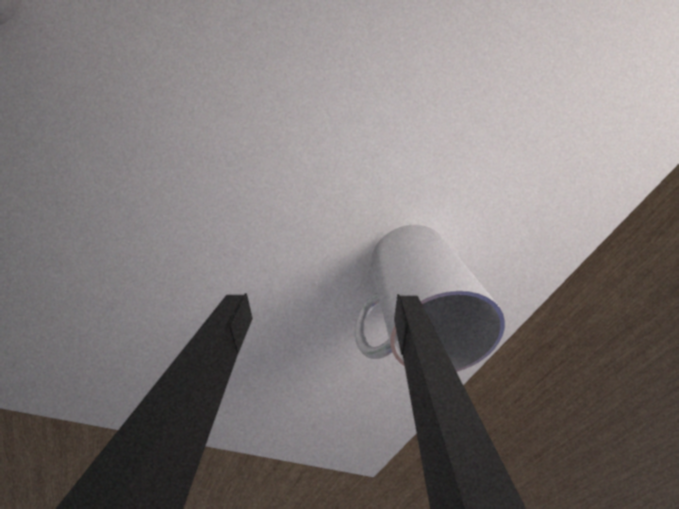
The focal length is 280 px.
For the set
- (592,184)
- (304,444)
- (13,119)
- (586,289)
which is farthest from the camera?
(586,289)

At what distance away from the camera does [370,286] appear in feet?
0.999

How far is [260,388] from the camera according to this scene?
382 mm

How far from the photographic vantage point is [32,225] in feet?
0.854

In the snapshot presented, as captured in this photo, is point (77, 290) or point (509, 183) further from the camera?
point (77, 290)

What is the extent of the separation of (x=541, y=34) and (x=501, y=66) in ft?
0.101

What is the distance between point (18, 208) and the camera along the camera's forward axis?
0.252m

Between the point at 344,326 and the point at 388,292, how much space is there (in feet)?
0.432

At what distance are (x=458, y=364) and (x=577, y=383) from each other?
6.107 ft

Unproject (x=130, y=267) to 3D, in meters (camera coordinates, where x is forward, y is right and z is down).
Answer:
(0.285, -0.212, 0.013)

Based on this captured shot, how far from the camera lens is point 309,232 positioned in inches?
10.69

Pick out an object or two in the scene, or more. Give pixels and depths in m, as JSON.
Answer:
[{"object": "mug", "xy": [428, 278], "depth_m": 0.193}]

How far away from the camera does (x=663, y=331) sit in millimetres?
1340

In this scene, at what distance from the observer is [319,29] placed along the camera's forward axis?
197 mm

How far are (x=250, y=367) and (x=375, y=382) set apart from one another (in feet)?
0.550

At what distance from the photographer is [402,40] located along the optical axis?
0.201 metres

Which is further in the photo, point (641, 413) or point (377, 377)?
point (641, 413)

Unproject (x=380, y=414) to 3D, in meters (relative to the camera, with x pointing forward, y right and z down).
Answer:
(0.418, 0.061, 0.238)
